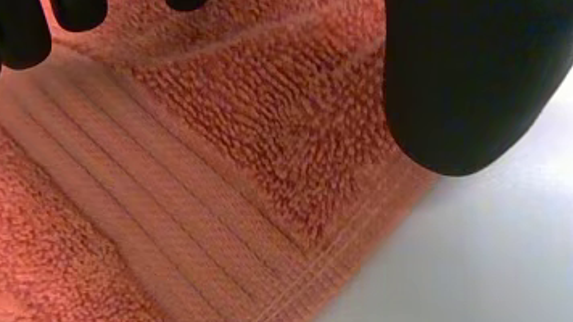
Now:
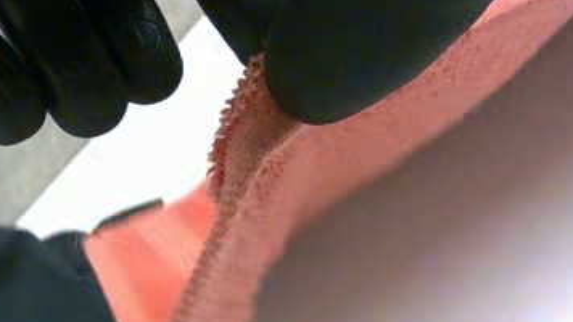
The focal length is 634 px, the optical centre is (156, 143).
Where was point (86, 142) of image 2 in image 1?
out of view
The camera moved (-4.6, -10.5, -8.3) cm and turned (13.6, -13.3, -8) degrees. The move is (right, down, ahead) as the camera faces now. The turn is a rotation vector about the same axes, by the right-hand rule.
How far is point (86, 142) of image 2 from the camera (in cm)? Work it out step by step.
Match in image 1: out of view, so can't triangulate
Depth by eye ≈ 71.4 cm
